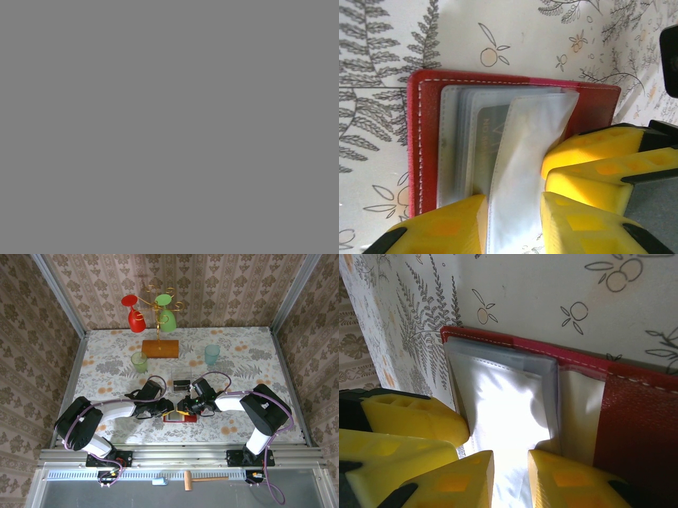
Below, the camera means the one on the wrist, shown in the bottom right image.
[INFO] L/R of the red cover @ (635, 423) w.r.t. gripper: right
[INFO] the red cover @ (635, 423) depth (from camera): 0.059 metres
[INFO] the red cover @ (635, 423) vertical offset from gripper line, tool frame: 0.036 metres up
